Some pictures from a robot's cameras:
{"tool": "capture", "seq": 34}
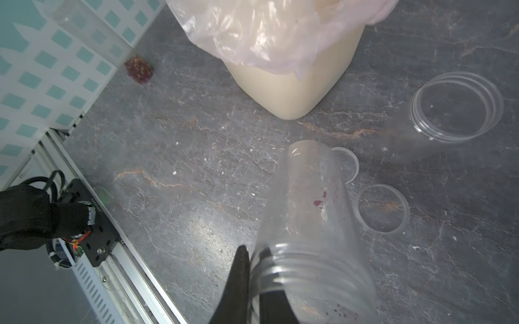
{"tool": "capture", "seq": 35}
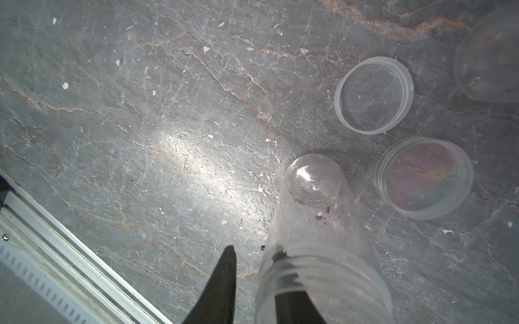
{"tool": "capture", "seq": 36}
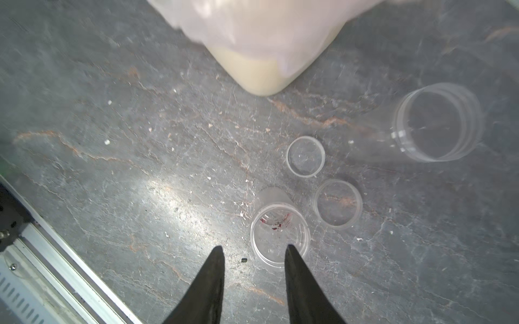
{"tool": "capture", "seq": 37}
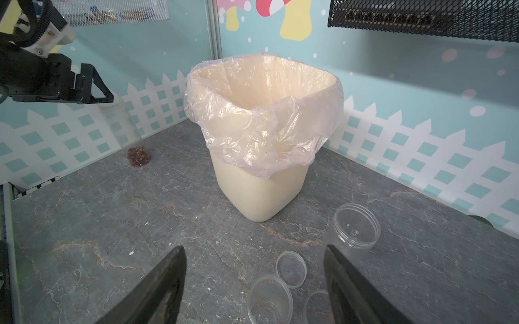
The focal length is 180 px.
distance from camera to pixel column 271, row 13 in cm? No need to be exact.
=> 57 cm.
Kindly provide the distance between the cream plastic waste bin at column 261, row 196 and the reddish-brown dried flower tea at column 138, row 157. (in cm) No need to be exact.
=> 40 cm.
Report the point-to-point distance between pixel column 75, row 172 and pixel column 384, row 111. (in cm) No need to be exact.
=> 88 cm.
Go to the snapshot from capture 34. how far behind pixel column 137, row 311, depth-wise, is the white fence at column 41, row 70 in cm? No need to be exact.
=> 12 cm.
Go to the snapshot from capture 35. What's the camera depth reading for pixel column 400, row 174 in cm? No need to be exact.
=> 16 cm.
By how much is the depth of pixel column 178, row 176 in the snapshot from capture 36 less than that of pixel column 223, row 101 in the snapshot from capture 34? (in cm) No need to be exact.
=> 10 cm.
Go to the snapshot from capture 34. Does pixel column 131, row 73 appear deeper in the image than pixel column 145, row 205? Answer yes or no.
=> Yes.
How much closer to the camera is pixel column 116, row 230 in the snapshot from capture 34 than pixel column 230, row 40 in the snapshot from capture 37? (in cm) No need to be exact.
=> 34 cm.
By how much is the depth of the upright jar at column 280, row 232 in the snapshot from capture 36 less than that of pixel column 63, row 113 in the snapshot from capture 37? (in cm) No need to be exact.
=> 24 cm.
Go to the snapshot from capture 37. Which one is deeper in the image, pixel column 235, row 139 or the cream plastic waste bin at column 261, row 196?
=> The cream plastic waste bin at column 261, row 196.
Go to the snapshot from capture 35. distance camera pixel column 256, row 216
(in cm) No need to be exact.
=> 20 cm.
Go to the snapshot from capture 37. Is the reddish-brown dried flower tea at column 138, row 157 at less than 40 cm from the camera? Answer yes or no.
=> No.
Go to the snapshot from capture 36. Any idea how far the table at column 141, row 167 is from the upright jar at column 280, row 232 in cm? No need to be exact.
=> 24 cm.
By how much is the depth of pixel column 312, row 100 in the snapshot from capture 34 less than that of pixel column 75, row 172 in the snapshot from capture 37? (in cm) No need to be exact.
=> 24 cm.
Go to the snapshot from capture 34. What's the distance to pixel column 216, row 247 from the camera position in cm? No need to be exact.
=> 32 cm.
